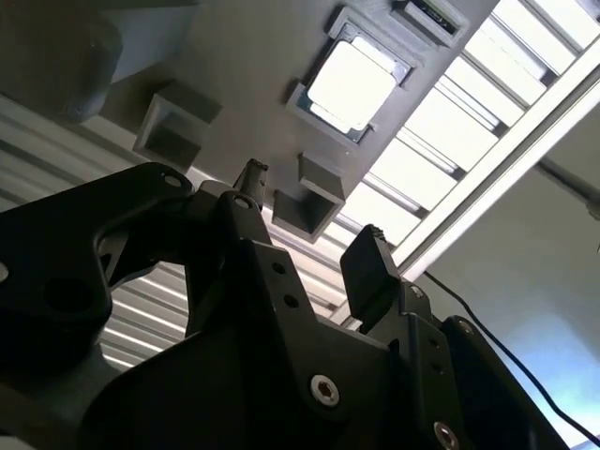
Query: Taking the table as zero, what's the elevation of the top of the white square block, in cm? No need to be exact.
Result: 2 centimetres
